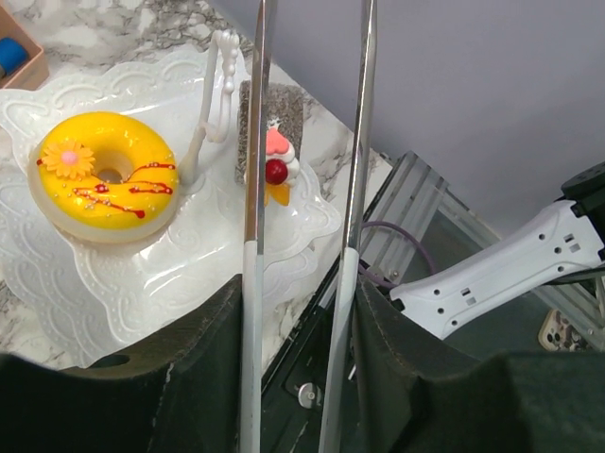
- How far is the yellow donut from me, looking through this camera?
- 200 millimetres
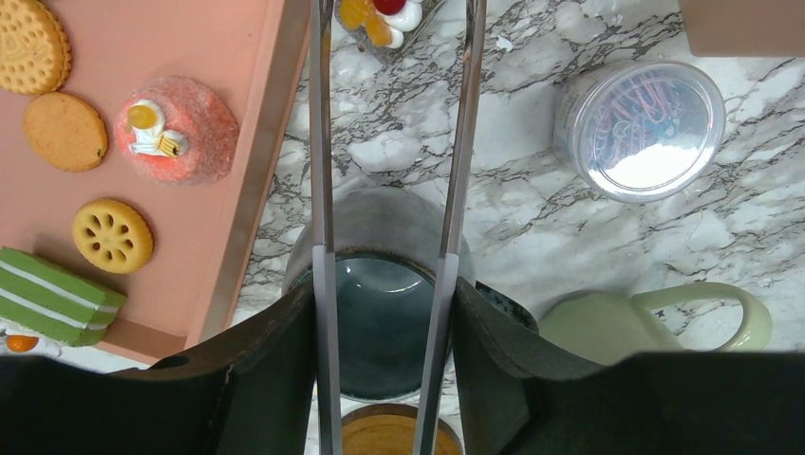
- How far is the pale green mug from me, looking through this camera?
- 225 millimetres
